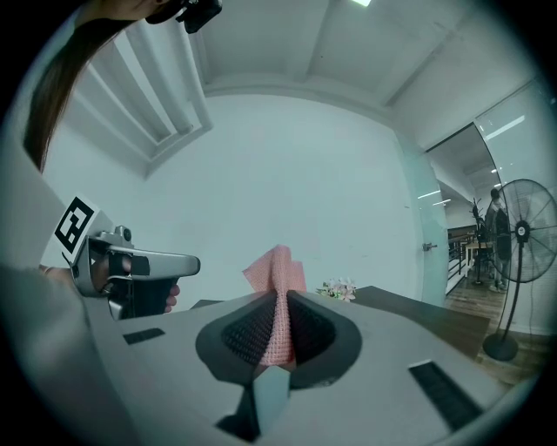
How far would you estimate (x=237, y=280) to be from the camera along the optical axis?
76.8cm

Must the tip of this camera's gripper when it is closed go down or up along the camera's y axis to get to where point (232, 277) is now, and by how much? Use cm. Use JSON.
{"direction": "down", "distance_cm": 27.9}

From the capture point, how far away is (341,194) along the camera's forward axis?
0.99 metres

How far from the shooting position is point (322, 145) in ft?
3.47

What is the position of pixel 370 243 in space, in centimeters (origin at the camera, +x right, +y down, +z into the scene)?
(73.8, 15.7, 96.3)

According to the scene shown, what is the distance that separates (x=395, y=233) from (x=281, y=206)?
44.59 inches

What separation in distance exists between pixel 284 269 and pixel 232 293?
79.9 cm

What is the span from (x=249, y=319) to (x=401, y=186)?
1872 mm

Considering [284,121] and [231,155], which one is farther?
[284,121]

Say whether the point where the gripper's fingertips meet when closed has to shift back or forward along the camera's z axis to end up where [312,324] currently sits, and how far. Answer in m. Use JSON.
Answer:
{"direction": "back", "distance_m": 0.038}

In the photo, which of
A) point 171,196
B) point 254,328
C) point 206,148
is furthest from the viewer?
point 206,148

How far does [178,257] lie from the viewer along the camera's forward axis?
12.5 cm

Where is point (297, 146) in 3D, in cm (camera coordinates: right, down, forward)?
(13.7, -65.1, 100.7)

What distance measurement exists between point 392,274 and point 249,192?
1406mm

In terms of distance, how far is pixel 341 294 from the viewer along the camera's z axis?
1.735ft

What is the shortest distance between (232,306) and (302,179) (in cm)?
98.8

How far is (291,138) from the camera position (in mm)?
1016

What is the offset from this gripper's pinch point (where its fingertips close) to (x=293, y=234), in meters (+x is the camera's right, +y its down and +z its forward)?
(0.093, 0.016, 0.765)

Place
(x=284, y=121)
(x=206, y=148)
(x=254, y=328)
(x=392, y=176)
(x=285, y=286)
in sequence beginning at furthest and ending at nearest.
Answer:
(x=392, y=176), (x=284, y=121), (x=206, y=148), (x=285, y=286), (x=254, y=328)

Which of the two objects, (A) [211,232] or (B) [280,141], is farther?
(B) [280,141]

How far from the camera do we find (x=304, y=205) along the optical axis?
3.025ft

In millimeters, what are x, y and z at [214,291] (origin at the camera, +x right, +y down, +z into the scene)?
(-420, 424, 733)

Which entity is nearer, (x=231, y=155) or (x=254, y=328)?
(x=254, y=328)

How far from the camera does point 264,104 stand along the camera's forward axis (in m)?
1.06

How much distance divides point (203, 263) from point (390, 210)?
5.410 feet

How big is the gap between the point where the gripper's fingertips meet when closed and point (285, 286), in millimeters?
12

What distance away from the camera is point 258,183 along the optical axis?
35.36 inches
